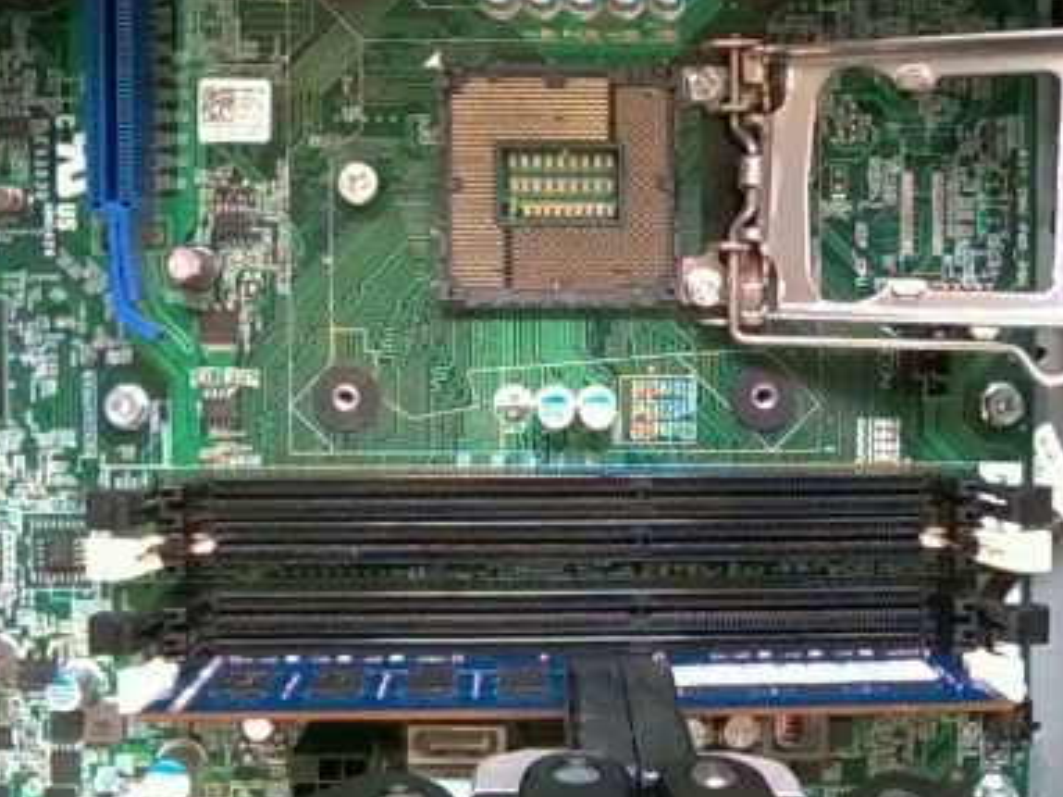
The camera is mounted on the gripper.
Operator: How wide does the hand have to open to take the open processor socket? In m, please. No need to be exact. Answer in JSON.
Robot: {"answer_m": 0.04}
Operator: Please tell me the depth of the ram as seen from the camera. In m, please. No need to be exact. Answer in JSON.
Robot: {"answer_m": 0.18}
